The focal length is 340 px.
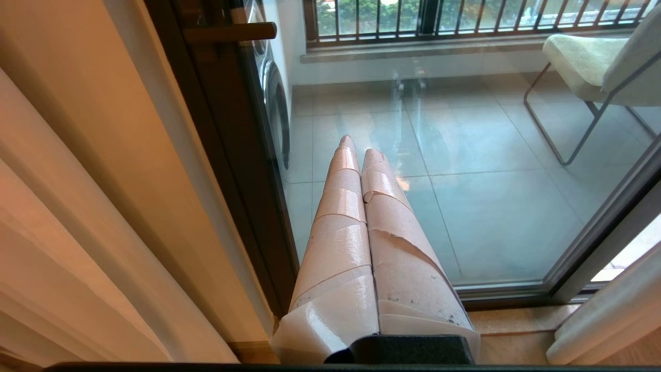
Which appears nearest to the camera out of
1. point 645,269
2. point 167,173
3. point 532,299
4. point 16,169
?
point 16,169

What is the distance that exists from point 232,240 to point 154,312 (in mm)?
178

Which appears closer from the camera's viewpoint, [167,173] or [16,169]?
[16,169]

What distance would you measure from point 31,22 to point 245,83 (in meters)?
0.21

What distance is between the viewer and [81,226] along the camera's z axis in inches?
14.50

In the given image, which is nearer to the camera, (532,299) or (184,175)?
(184,175)

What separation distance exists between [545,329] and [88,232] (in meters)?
1.24

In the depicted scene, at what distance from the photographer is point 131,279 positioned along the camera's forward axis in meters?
0.46

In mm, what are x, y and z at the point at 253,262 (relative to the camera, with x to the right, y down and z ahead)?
(-166, 160, 764)

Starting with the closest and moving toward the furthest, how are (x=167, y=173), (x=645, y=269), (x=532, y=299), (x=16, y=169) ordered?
1. (x=16, y=169)
2. (x=167, y=173)
3. (x=645, y=269)
4. (x=532, y=299)

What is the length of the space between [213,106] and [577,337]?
1.09 metres

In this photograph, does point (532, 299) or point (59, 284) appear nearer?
point (59, 284)

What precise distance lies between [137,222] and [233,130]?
197 millimetres

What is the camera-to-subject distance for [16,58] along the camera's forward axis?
0.31m

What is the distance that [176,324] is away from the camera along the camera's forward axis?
0.58m

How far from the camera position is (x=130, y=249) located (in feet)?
1.41

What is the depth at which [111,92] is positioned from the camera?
344mm

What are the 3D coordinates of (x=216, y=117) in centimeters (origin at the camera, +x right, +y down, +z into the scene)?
(-15.7, -10.5, 47.7)

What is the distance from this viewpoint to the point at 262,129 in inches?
20.01

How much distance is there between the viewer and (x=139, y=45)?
0.34 m

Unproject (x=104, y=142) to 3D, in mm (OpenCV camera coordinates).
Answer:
(-257, -57, 387)

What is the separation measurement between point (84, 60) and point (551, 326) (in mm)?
1327

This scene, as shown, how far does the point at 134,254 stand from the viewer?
0.44 meters
